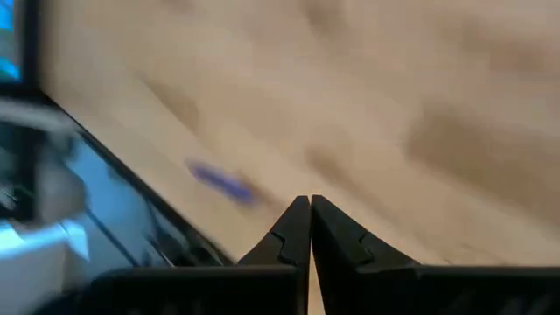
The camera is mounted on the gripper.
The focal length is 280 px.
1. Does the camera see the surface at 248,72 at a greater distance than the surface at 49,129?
No.
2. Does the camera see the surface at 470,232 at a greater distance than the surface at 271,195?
No.
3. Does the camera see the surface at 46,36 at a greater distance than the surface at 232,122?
Yes.
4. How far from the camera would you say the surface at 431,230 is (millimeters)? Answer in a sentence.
Its depth is about 200 millimeters.
